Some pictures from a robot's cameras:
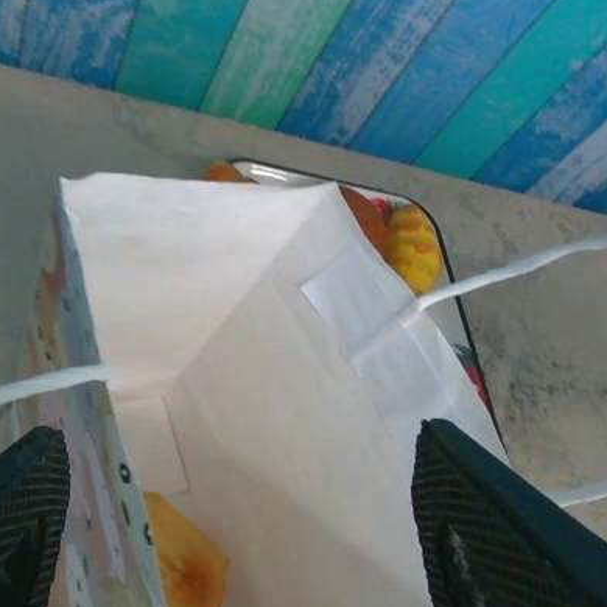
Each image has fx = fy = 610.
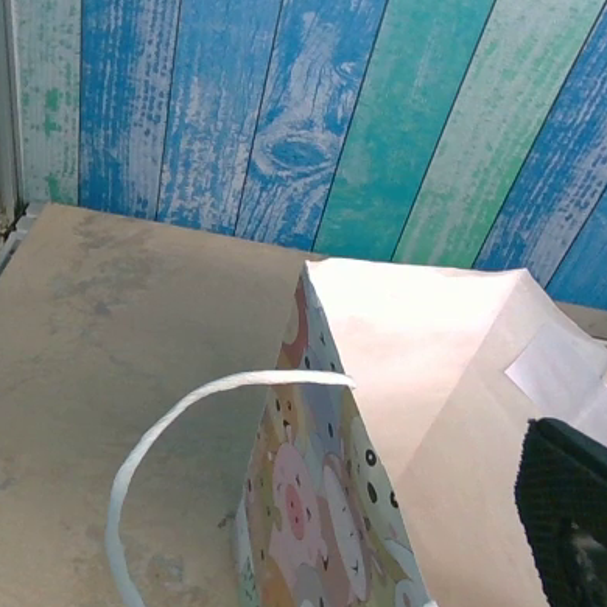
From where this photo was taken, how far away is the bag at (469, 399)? 33.4 cm
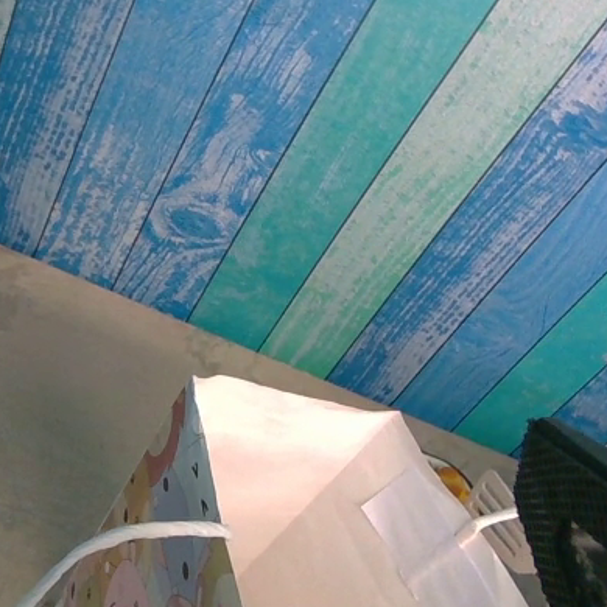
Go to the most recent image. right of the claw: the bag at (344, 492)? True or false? true
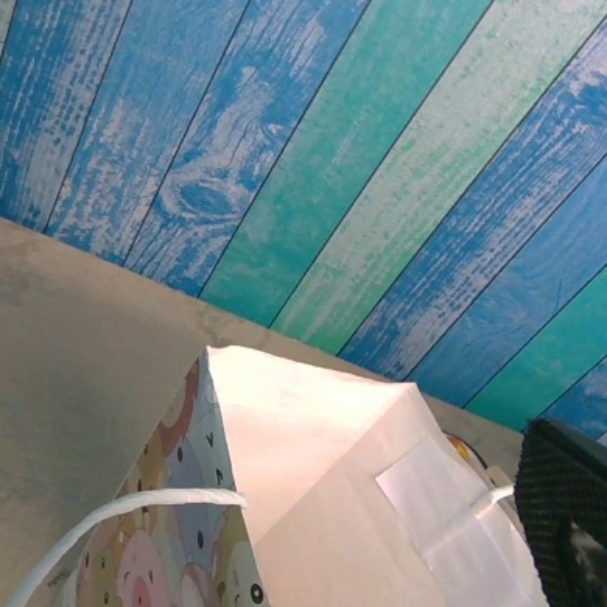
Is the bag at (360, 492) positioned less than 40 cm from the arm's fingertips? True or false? true
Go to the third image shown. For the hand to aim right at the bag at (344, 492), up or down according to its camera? down
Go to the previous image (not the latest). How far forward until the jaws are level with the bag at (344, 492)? 15.6 cm
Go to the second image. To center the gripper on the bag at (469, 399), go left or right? right
